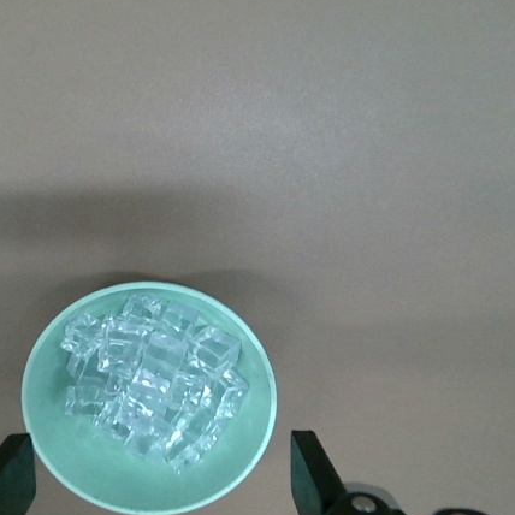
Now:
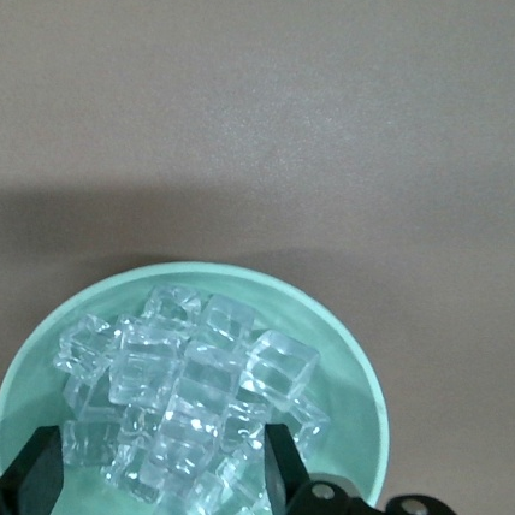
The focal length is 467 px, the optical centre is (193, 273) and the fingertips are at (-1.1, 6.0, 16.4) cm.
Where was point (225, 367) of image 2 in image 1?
[175, 350]
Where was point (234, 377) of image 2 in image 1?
[181, 356]
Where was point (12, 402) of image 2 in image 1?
[33, 373]
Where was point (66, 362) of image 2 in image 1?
[69, 345]
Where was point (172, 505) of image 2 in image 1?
[138, 441]
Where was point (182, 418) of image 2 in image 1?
[144, 381]
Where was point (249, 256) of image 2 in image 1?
[197, 275]
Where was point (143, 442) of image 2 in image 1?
[120, 398]
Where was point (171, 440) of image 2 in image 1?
[137, 394]
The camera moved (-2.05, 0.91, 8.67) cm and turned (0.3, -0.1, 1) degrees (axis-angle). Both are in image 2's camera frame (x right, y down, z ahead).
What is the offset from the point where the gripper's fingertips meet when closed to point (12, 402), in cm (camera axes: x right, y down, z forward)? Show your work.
Same point in image 1: (33, 373)
Lens distortion: small
Corrected for the turn = (33, 373) rotated by (-0.3, 0.1, -1) degrees = (36, 378)
Shift in x = 36 - 12 = 24 px
Pixels from centre = 36 - 193 = -157 px
Depth = (focal length × move right - pixels from centre × move ahead) / shift = (467 × (-2.05) - (-157) × 8.67) / 24 = (-957.35 - (-1361.19)) / 24 = 403.84 / 24 = 16.8 cm
Right of the camera = (x - centre x) × depth / focal length = (12 - 193) × 16.8 / 467 = -6.5 cm
Down from the camera = (y - centre y) × depth / focal length = (402 - 273) × 16.8 / 467 = 4.6 cm
Offset = (right, down, depth) - fingertips = (-6.5, 4.6, 16.8) - (-1.1, 6.0, 16.4) = (-5.4, -1.4, 0.4) cm
If I closed now, would that point be between the fingertips? no
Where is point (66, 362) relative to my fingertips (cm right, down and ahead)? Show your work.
Same point in image 1: (69, 345)
Lens distortion: small, but there's too little parallax to triangulate reliably
Depth by eye ≈ 18.3 cm
Right of the camera = (x - centre x) × depth / focal length = (66 - 193) × 18.3 / 467 = -5.0 cm
Down from the camera = (y - centre y) × depth / focal length = (362 - 273) × 18.3 / 467 = 3.5 cm
Offset = (right, down, depth) - fingertips = (-5.0, 3.5, 18.3) - (-1.1, 6.0, 16.4) = (-3.9, -2.5, 1.9) cm
If I closed now, would that point be between the fingertips? no
